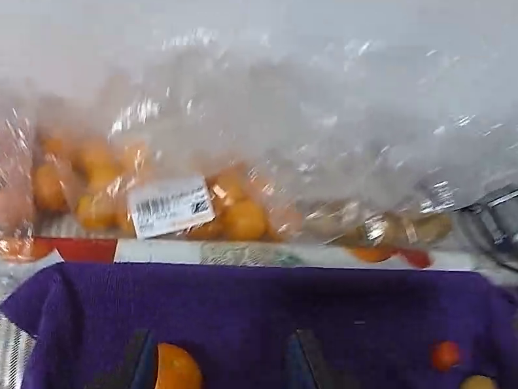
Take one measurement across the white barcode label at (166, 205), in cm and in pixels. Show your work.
Real size ≈ 5.6 cm
Edge pixels: (131, 214), (209, 196)
Apparent size = √((209 - 131)² + (214 - 196)²) = 80 px
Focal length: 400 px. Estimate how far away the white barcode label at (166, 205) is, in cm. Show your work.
Depth = focal length × real size / apparent size = 400 × 5.6 / 80 = 28.0 cm
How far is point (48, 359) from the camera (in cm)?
19.0
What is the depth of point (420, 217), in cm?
33.3
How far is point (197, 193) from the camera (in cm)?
28.0
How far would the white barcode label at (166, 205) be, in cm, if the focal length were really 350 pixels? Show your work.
Depth = focal length × real size / apparent size = 350 × 5.6 / 80 = 24.5 cm
